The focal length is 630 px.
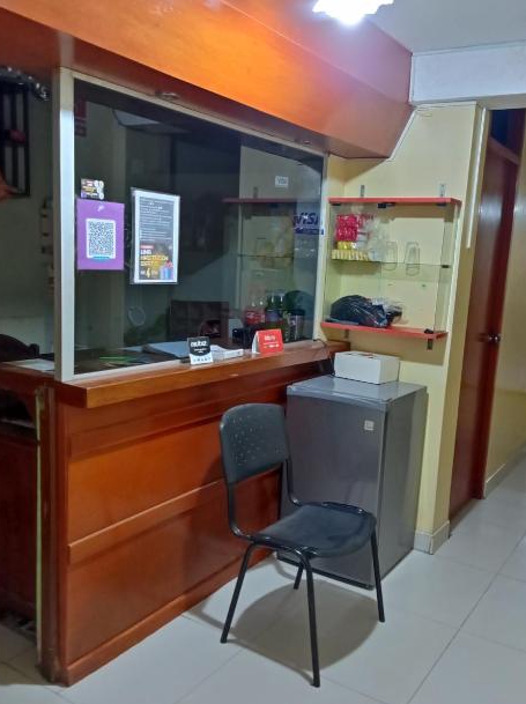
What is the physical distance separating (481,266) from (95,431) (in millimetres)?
2583

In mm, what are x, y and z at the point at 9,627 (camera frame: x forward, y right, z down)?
(2508, -1012, 1101)

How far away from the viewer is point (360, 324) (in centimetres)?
334

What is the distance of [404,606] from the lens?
9.28 feet

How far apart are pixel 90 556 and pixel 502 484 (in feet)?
10.8

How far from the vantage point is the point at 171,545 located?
259cm

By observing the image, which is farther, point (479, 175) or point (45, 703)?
point (479, 175)

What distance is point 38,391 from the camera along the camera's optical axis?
7.08ft

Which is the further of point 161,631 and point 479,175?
point 479,175

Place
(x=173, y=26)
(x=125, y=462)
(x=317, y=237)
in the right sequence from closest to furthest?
(x=173, y=26) → (x=125, y=462) → (x=317, y=237)

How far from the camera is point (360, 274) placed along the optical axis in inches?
139

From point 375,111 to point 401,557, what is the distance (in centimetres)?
223

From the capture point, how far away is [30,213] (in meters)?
3.56

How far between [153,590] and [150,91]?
188 cm

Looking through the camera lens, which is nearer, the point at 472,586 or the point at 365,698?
the point at 365,698

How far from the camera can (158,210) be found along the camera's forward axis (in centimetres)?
247

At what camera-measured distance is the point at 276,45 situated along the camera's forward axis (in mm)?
2276

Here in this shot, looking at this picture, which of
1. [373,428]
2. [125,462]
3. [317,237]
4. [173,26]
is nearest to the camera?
[173,26]

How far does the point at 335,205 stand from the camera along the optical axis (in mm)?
3431

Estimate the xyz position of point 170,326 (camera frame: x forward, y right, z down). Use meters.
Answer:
(2.76, -0.40, -0.11)

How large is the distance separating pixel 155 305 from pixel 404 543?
1.80 m

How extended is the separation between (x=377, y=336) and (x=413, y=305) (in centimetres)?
27

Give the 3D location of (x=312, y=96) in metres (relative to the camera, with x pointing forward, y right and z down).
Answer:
(2.60, 0.20, -1.03)
